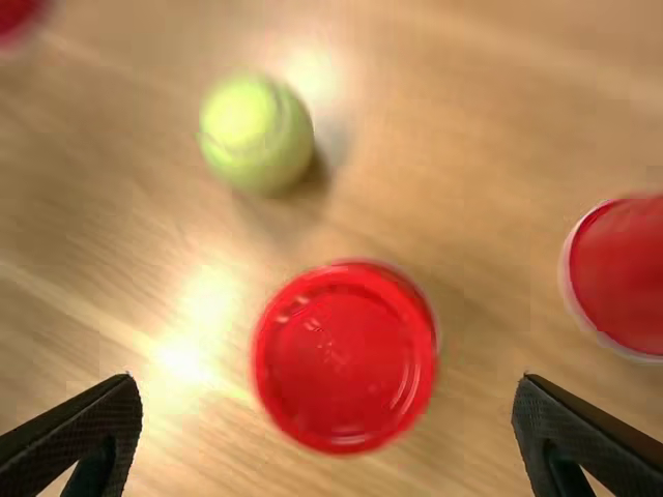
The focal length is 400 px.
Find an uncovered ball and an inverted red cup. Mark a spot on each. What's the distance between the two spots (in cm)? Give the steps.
Uncovered ball: pixel (257, 132), depth ≈ 20.0 cm
Inverted red cup: pixel (344, 357), depth ≈ 12.9 cm
Difference across the image ≈ 10.2 cm
Depth difference = 20.0 - 12.9 = 7.1 cm
Distance = sqrt(difference across the image^2 + depth difference^2) = sqrt(10.2^2 + 7.1^2) = 12.4 cm
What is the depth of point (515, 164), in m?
0.246
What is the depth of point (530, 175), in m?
0.243
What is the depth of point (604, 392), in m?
0.222
